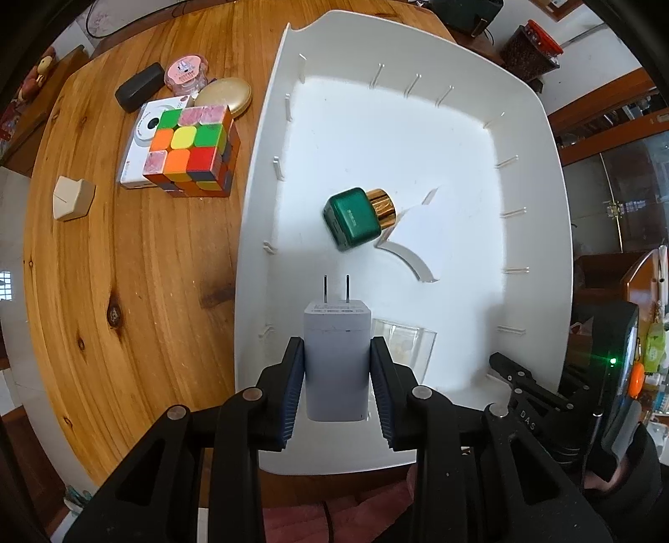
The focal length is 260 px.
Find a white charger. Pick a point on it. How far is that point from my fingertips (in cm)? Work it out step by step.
Where the fingertips would meet: at (335, 346), depth ≈ 13.1 cm
White charger: at (338, 328), depth ≈ 11.1 cm
Forward = object depth − fingertip depth = 11.1 − 13.1 = -2.0 cm
Right of the fingertips ≈ 0.1 cm
Down from the fingertips ≈ -1.3 cm
Straight-line distance = √(forward² + right² + down²) = √((-2.0)² + 0.1² + (-1.3)²) = 2.4 cm
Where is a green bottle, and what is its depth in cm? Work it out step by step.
Location: (356, 215)
Opposite edges: (349, 189), (370, 240)
Size in pixels = √((370 − 349)² + (240 − 189)²) = 55 px
Physical size ≈ 3.7 cm
Depth = focal length × physical size ÷ size in pixels = 260 × 3.7 ÷ 55 = 17.5 cm
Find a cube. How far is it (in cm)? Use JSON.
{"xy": [184, 134], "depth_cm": 13.1}
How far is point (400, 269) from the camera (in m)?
0.211
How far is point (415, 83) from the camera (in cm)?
19.2
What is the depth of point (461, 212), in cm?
22.2
